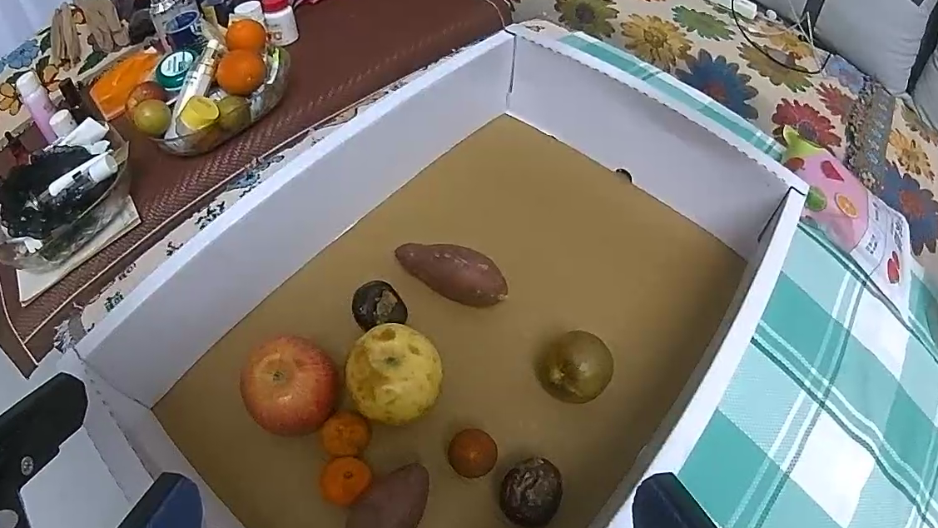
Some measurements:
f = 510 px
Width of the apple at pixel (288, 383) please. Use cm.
6.4
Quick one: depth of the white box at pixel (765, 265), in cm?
28.2
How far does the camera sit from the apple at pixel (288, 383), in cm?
31.2
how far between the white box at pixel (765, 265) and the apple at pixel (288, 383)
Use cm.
32.3
